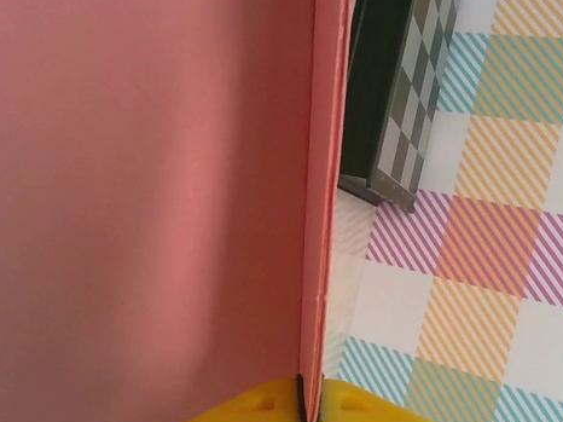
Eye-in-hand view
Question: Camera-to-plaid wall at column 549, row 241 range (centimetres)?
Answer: It's about 45.1 cm away.

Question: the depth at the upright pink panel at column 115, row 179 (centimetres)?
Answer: Around 12.6 cm.

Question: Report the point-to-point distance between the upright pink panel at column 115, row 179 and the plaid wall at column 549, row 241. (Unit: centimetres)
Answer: Roughly 44.8 cm.

